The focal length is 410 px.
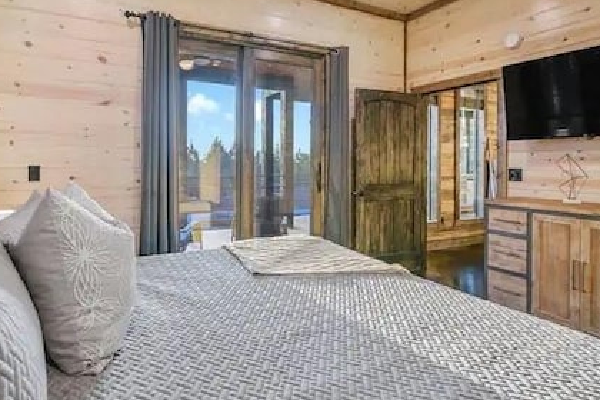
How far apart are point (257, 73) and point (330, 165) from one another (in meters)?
1.16

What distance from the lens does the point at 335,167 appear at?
4.17m

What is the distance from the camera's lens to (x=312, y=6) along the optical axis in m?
4.01

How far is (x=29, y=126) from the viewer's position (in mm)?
2882

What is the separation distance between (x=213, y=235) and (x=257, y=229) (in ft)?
1.44

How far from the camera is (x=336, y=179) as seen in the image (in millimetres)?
4171

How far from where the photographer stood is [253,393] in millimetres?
963

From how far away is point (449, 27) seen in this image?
419cm

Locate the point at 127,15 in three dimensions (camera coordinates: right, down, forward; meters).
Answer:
(-1.38, -1.48, 3.12)

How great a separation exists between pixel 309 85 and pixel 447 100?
290 centimetres

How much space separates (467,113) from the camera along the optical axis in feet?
21.0

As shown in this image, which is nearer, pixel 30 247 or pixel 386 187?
pixel 30 247

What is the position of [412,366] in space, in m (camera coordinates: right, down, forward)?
(0.28, 0.42, 1.11)

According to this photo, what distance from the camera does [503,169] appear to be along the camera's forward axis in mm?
3823

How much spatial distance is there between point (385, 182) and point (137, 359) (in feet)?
11.9

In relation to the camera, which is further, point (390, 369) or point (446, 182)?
point (446, 182)

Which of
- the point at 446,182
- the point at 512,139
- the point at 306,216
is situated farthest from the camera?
the point at 446,182

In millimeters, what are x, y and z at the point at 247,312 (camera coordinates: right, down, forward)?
(-183, 380, 1456)

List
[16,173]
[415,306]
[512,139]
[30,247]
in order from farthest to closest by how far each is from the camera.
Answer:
[512,139]
[16,173]
[415,306]
[30,247]

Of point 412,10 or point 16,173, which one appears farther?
point 412,10

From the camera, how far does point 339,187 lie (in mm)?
4180

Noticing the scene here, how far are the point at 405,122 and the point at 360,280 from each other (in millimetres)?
3038

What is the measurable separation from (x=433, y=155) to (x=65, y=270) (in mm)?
5816
